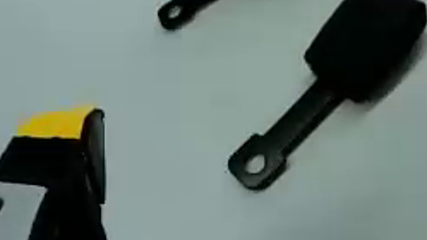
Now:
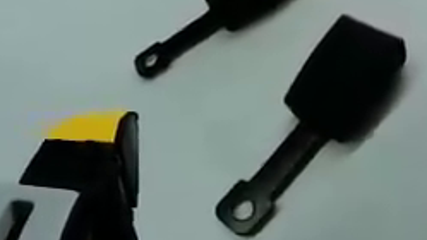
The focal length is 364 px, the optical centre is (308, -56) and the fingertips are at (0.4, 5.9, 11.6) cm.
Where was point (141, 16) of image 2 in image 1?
out of view
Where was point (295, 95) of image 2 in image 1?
[315, 52]
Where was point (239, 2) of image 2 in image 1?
out of view
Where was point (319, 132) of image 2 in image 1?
[336, 91]
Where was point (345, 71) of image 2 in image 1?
[366, 33]
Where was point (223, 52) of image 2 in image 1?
[248, 5]
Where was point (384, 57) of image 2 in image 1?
[406, 21]
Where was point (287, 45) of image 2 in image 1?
[311, 1]
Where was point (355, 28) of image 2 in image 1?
out of view
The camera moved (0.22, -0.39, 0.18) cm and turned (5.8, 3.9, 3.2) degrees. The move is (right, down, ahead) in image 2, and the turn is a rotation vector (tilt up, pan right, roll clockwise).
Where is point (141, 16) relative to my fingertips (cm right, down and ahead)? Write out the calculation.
Same point in image 1: out of view, so can't triangulate
Estimated depth ≈ 31.3 cm
Right of the camera ≈ -15.8 cm
Down from the camera ≈ 6.7 cm
From the fingertips = (right, down, depth) - fingertips = (-15.8, 6.7, 31.3) - (0.4, 5.9, 11.6) = (-16.2, 0.8, 19.7) cm
Between the fingers? no
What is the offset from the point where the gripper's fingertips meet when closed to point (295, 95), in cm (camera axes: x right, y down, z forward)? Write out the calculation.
Same point in image 1: (315, 52)
Lens distortion: too large to triangulate
Estimated depth ≈ 20.4 cm
Right of the camera ≈ -0.8 cm
Down from the camera ≈ 9.0 cm
From the fingertips = (right, down, depth) - fingertips = (-0.8, 9.0, 20.4) - (0.4, 5.9, 11.6) = (-1.2, 3.1, 8.8) cm
Between the fingers? no
